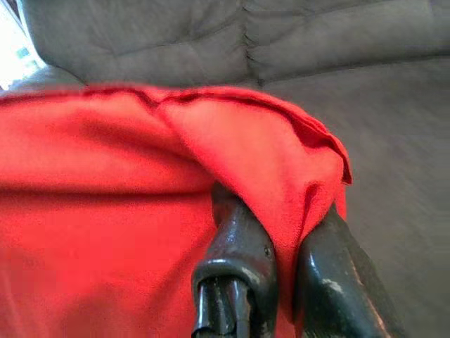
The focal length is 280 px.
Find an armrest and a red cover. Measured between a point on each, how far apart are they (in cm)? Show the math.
Armrest: pixel (349, 277), depth ≈ 5.5 cm
Red cover: pixel (110, 169), depth ≈ 9.9 cm
Difference in the image plane ≈ 6.8 cm
Depth difference = 9.9 - 5.5 = 4.4 cm
Total distance = √(difference in the image plane² + depth difference²) = √(6.8² + 4.4²) = 8.1 cm
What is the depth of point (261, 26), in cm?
66.7
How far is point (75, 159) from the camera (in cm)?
10.1
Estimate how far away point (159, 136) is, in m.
0.090
